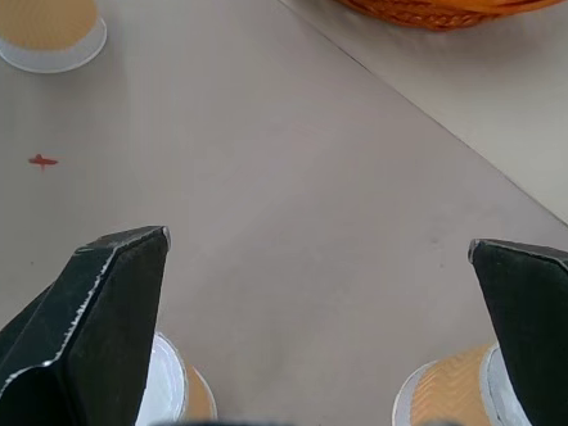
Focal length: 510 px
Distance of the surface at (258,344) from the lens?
0.266 meters.
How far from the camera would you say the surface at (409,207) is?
0.324 meters.
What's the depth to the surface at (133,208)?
0.295 meters.
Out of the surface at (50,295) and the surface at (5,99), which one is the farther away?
The surface at (5,99).
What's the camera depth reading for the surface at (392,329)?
0.282 meters.
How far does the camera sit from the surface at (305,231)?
0.304 meters.
